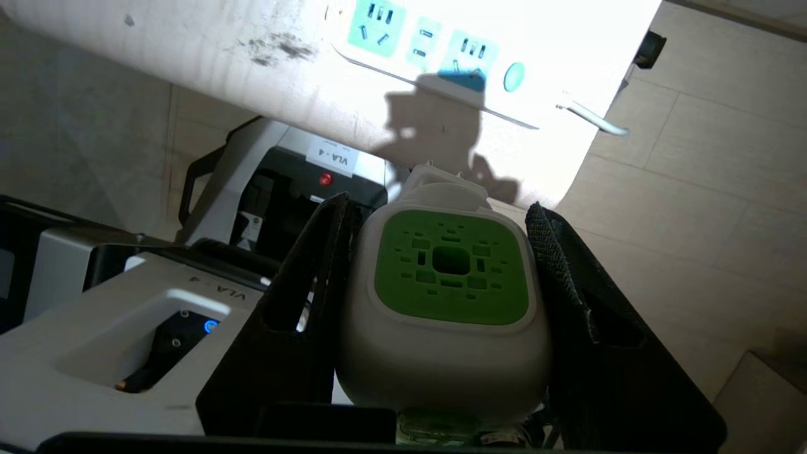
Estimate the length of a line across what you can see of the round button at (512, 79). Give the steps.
Physical size ≈ 2.2 cm
Opposite edges: (507, 90), (521, 63)
Apparent size = √((521 − 507)² + (90 − 63)²) = 30 px
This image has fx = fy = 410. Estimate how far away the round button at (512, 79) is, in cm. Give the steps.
Depth = focal length × physical size / apparent size = 410 × 2.2 / 30 = 30.1 cm
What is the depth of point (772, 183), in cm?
108.9
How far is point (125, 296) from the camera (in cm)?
32.7
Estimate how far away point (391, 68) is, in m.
0.305
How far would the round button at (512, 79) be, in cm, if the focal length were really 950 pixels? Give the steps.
Depth = focal length × physical size / apparent size = 950 × 2.2 / 30 = 69.7 cm
